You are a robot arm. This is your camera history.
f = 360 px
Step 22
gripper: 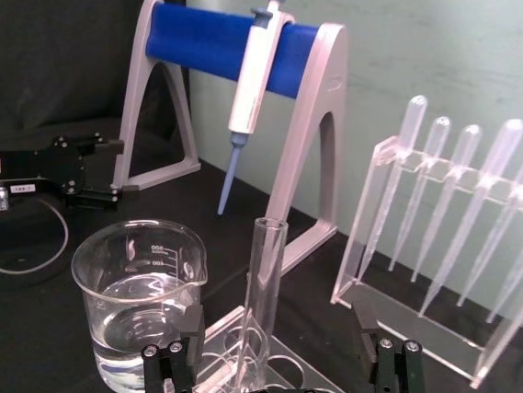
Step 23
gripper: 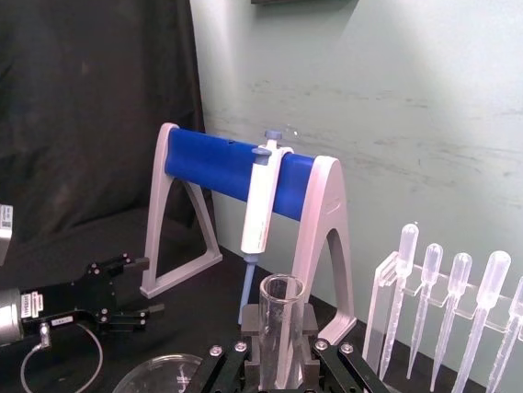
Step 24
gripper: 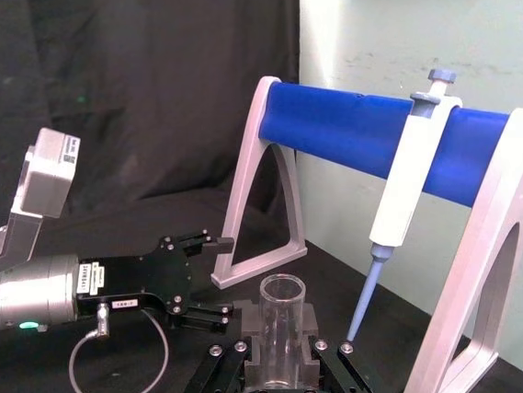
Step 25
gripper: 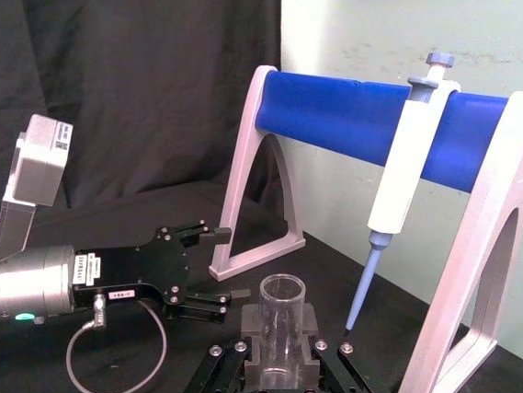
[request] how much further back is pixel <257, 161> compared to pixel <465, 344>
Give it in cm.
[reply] 52.7
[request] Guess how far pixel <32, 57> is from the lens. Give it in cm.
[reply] 55.9
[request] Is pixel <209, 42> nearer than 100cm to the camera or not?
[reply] yes
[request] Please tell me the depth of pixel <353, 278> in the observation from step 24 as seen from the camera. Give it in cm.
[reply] 53.4
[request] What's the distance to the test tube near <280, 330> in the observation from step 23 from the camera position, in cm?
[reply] 13.6
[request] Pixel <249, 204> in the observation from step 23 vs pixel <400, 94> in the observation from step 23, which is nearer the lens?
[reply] pixel <249, 204> in the observation from step 23
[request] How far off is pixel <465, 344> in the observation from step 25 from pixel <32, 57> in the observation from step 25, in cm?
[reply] 71.2
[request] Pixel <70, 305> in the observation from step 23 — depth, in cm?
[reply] 39.7
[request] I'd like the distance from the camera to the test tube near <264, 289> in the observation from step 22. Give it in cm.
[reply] 20.0
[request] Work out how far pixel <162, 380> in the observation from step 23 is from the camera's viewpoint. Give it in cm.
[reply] 33.4
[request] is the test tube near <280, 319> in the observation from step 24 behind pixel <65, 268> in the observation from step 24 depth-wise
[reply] no
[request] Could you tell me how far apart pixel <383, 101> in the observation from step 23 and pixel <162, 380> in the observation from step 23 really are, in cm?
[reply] 62.6
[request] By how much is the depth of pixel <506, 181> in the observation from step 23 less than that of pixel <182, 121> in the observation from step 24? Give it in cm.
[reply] 12.0
